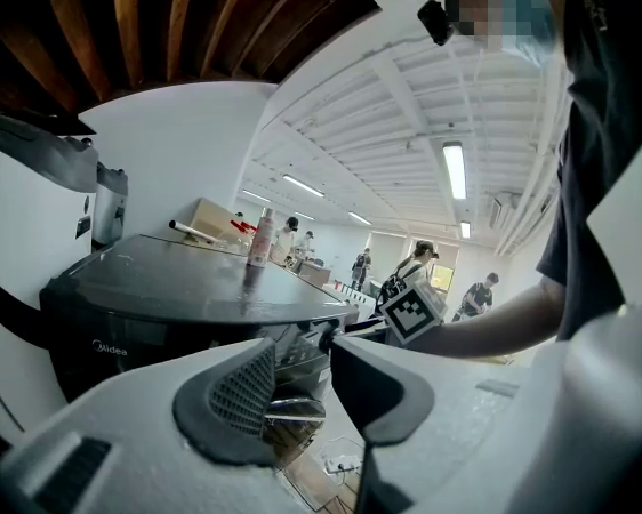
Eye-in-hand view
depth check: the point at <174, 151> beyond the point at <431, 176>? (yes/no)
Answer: no
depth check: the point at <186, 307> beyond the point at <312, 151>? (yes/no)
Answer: no
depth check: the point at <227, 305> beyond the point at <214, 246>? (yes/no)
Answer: no
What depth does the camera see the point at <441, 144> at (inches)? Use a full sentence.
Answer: The camera sees the point at <441, 144> at a depth of 64.3 in.
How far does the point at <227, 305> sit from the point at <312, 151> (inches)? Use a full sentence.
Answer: The distance separating the point at <312, 151> and the point at <227, 305> is roughly 116.8 in.
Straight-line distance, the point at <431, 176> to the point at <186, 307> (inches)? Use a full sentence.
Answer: The distance of the point at <431, 176> from the point at <186, 307> is about 129.8 in.
